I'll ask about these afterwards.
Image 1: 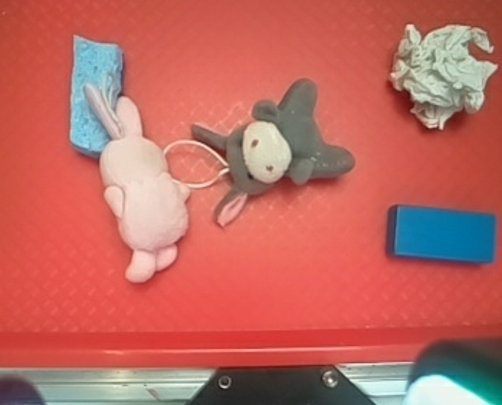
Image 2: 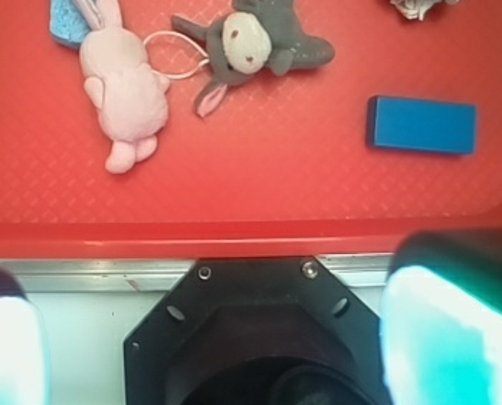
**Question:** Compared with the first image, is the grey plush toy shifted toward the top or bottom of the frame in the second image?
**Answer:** Top.

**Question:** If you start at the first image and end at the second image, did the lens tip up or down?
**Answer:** Down.

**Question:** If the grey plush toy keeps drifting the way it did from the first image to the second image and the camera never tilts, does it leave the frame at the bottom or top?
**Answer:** Top.

